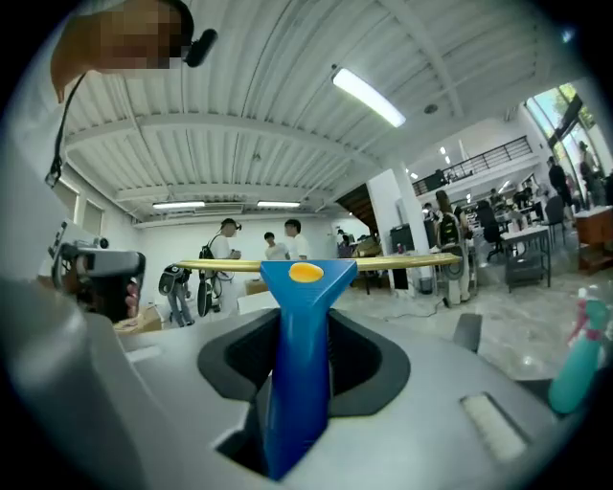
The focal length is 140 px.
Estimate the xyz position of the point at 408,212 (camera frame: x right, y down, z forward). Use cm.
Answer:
(197.4, -54.6, 244.8)

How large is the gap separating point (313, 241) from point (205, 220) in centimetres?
366.5

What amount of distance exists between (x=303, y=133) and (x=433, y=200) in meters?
6.657

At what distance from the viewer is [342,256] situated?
4093 millimetres

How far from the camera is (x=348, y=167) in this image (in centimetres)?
314.3

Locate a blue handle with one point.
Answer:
[299,368]

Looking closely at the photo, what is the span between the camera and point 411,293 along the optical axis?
2083 mm

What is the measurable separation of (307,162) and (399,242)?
2.583 meters

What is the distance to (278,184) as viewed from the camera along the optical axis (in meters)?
3.421

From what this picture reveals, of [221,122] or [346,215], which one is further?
[346,215]

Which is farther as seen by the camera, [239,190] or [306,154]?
[239,190]

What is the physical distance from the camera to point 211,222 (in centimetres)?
402.0

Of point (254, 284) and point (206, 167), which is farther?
point (254, 284)

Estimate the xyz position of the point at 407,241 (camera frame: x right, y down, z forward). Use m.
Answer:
(2.083, 0.013, 2.642)

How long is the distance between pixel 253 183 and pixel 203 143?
1526 mm

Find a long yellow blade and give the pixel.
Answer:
(393, 260)

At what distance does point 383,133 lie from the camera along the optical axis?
1.868 m

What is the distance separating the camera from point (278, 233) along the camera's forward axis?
4905 mm

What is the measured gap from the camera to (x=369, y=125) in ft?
6.148
